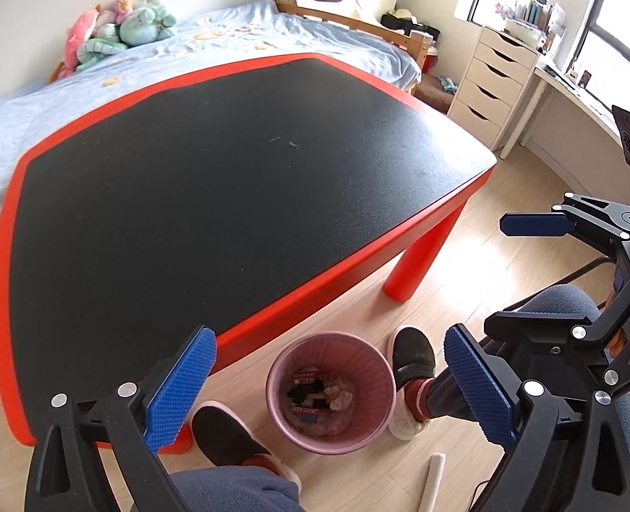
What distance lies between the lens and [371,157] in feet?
1.041

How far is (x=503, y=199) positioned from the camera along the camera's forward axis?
3.503 feet

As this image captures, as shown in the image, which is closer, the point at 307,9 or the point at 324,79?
the point at 324,79

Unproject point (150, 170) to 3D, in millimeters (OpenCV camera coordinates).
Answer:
(-188, -96, 273)

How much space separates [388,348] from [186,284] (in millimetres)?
564

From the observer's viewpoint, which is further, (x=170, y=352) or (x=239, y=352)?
(x=239, y=352)

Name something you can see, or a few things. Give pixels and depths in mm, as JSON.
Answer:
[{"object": "desk", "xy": [110, 198], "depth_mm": 245}, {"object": "pink bin", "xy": [330, 394], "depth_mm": 558}]

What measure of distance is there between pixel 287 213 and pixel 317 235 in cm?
3.6

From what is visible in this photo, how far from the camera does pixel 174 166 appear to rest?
27.9 cm

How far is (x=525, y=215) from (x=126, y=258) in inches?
12.64

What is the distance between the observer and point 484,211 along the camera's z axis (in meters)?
0.995

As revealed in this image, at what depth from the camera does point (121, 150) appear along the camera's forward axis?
29.1 cm

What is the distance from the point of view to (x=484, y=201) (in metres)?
1.031

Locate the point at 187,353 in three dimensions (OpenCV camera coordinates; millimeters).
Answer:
(-45, 34, 89)

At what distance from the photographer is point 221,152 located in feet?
0.972

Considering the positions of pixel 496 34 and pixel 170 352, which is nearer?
pixel 170 352

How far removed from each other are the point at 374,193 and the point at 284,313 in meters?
0.155

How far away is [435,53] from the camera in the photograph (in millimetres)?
1612
